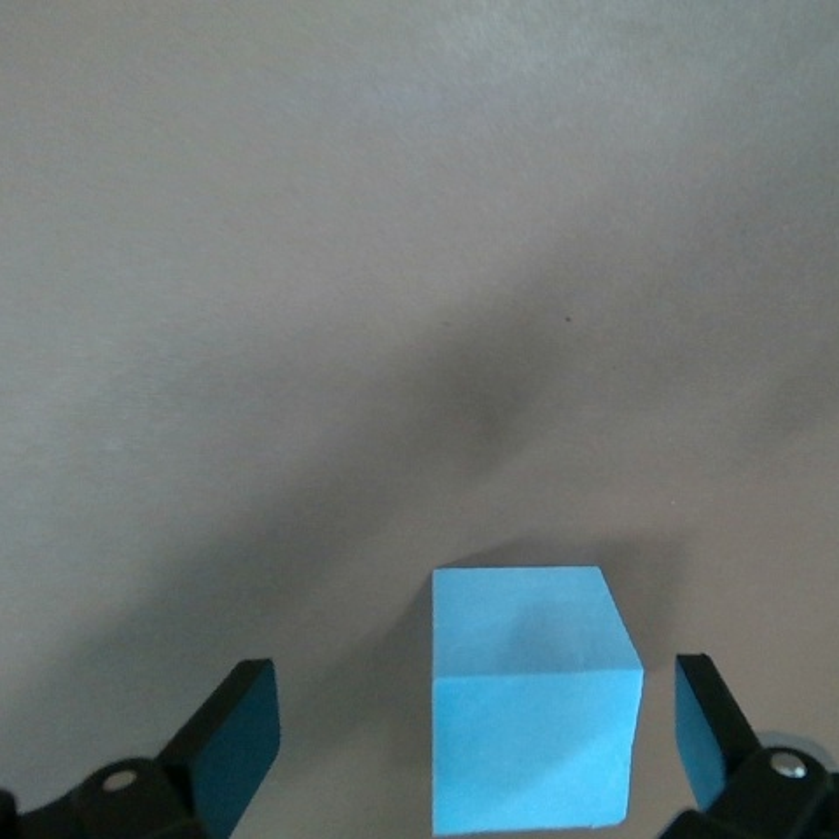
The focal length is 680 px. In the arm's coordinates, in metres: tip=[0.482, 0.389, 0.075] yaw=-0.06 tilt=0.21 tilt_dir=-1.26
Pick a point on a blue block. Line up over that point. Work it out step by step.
Blue block: at (535, 659)
Going straight down, the gripper lands at: (471, 523)
Error right in the image ≈ 0.016 m
Error up in the image ≈ -0.014 m
Image right, in the arm's axes = (cos(yaw), sin(yaw)) = (cos(-0.06), sin(-0.06)) = (0.998, -0.060)
Image up, in the arm's axes = (-sin(yaw), cos(yaw)) = (0.060, 0.998)
Move = error right × image right + error up × image up = 0.016 × (0.998, -0.060) + (-0.014) × (0.060, 0.998) = (0.015, -0.015) m
Goal = tip + move = (0.482, 0.389) + (0.015, -0.015) = (0.497, 0.374) m
Distance to move = √(0.015² + (-0.015)²) = 0.021 m
Lined up before the move (within 0.02 m)? 0.021 ≥ 0.02, so no
